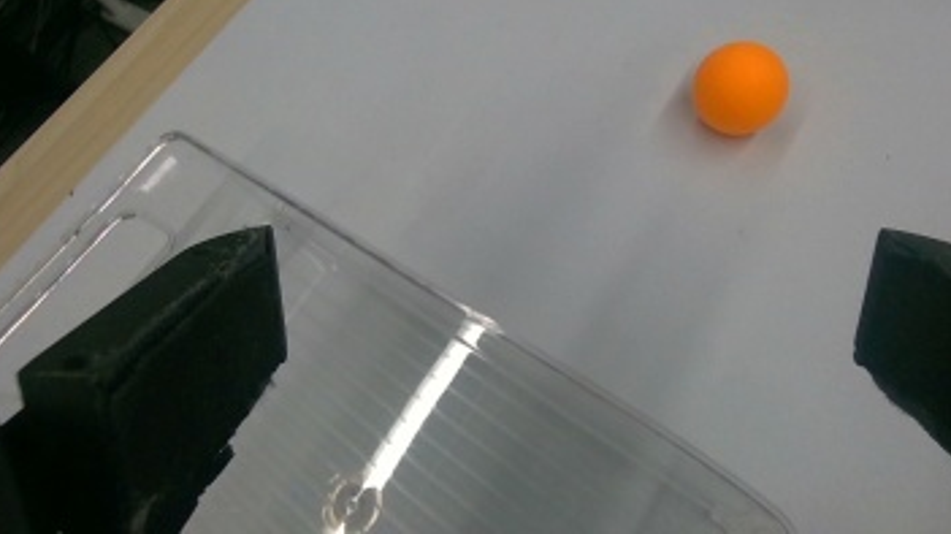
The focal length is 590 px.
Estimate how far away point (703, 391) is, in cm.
23.2
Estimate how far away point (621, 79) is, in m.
0.302
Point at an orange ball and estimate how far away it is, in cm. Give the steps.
Pixel: (743, 74)
Edges: (694, 88), (787, 88)
Size in pixels = 787 - 694 = 93 px
Actual size ≈ 3.8 cm
Depth = focal length · actual size / size in pixels = 590 · 3.8 / 93 = 24.1 cm
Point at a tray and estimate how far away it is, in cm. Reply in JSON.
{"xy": [418, 429], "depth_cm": 24.4}
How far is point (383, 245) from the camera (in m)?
0.287
